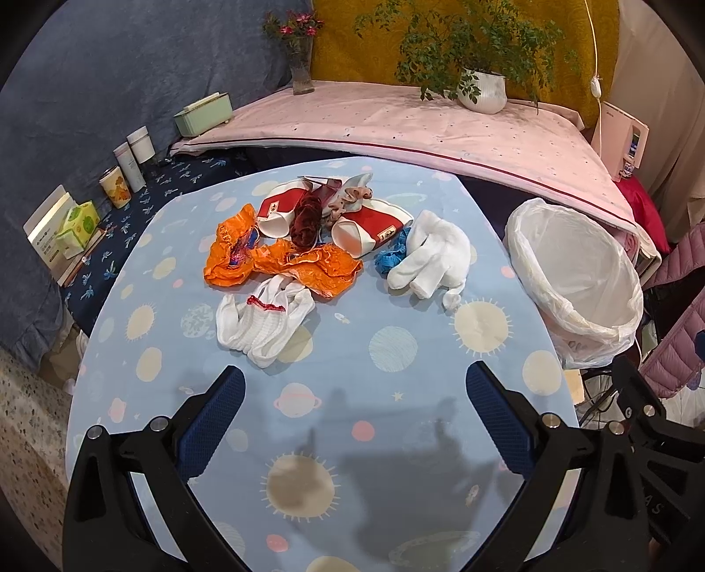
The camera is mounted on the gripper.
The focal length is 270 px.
**How far from the green box at (203,115) is the pink-covered shelf at (396,123)? A rough figure will do.**
~65cm

**Please tell me the depth of the dark red scrunchie at (307,218) as seen from the camera. A rough figure will do.**
~31cm

**closer one? the green box at (203,115) / the potted plant at (482,89)**
the potted plant

**What distance is the blue scrap at (390,253) from the camera at? A rough figure will do.**
~30cm

**If I'm looking through this camera, how far away is the pink-covered shelf at (396,123)? A rough figure will do.**
~55cm

